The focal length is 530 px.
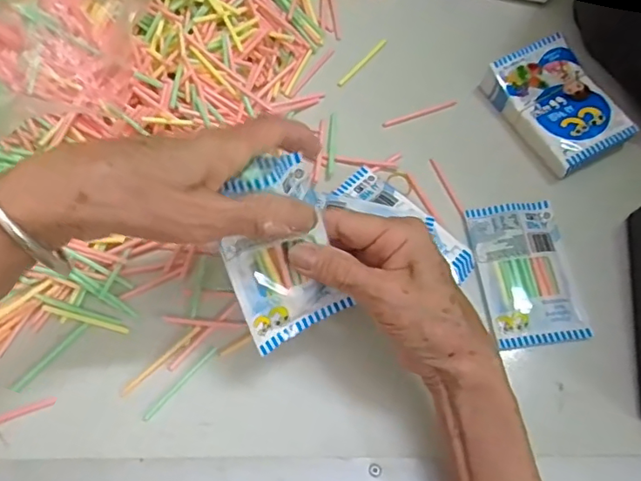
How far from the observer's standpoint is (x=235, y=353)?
361mm

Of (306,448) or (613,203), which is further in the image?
(613,203)

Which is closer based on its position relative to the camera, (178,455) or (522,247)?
(178,455)

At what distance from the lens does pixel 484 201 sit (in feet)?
1.341

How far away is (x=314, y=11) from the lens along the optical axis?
477 mm

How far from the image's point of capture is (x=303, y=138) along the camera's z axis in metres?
0.301

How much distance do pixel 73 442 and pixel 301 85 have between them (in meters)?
0.319

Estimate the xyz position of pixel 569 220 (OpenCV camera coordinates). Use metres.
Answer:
(0.187, -0.015, 0.399)

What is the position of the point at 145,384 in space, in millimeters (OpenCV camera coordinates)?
(-117, 97, 356)

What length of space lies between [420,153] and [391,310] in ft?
0.617

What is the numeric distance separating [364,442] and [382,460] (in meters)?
0.016

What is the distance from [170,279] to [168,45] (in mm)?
189

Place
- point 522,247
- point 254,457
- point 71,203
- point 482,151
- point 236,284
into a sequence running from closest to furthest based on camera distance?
point 71,203
point 236,284
point 254,457
point 522,247
point 482,151

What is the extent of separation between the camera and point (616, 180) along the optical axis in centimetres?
41.5

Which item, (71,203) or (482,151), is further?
(482,151)

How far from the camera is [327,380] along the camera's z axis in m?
0.355

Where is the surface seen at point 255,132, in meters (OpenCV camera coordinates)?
(-0.033, -0.056, 0.271)

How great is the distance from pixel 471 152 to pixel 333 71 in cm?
13.8

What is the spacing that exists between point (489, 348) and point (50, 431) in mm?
283

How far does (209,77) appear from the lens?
426 mm

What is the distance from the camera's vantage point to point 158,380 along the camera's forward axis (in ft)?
1.173

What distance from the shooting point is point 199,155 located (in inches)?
9.66

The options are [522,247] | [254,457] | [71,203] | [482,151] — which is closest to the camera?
[71,203]
